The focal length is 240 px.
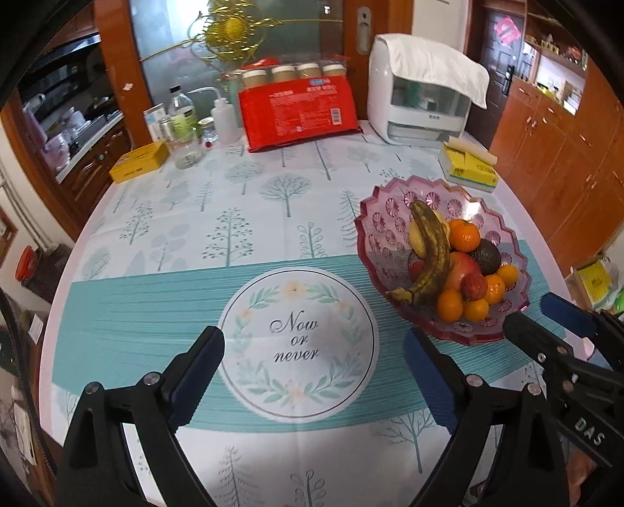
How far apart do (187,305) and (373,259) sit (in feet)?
0.842

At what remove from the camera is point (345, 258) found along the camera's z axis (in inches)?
13.54

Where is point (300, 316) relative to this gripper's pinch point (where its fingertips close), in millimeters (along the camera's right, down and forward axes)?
(-12, 30, 166)

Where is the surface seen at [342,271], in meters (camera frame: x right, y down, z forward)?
(0.045, 0.009, 0.332)

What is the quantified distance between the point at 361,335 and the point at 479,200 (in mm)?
297

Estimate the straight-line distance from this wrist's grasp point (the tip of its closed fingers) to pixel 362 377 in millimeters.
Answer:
165

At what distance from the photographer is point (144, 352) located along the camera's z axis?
0.263 metres

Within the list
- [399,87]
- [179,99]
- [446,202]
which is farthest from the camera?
[179,99]

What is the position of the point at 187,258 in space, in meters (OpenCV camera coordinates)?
(-0.197, -0.009, 0.350)

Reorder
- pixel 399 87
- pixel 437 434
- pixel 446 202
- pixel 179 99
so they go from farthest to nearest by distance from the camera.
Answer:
pixel 179 99, pixel 399 87, pixel 446 202, pixel 437 434

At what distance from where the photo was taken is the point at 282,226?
0.380 meters

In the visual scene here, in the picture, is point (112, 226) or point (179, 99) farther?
point (179, 99)

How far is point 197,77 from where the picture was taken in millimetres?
482

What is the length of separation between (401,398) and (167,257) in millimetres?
401

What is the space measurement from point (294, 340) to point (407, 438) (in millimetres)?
184

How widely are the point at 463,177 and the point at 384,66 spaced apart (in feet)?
0.996

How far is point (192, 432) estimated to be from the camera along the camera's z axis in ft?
0.686

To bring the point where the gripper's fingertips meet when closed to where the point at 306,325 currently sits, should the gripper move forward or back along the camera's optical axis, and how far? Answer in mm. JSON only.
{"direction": "forward", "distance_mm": 159}

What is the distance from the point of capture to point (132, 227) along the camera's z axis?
39.9 centimetres

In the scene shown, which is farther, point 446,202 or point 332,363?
point 446,202

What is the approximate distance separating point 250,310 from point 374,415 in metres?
0.202

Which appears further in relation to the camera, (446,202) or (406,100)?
(406,100)

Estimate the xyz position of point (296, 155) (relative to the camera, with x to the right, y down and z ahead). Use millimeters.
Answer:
(-31, -247, 503)

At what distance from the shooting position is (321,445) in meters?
0.207

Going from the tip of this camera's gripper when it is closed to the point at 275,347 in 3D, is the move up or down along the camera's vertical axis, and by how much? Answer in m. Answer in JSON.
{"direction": "down", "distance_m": 0.065}

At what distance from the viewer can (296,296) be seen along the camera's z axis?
0.312 metres

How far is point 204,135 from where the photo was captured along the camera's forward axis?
56.3 centimetres
